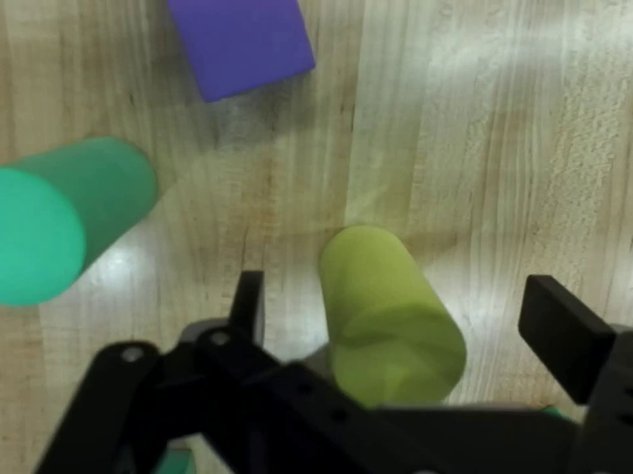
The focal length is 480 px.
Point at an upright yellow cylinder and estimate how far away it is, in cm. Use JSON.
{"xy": [369, 280], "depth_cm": 14.8}
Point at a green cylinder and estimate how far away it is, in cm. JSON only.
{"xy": [10, 237], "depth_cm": 12.6}
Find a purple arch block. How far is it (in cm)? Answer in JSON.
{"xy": [244, 47], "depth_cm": 14.6}
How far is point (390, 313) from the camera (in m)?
0.132
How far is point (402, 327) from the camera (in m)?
0.133
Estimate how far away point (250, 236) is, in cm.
20.7
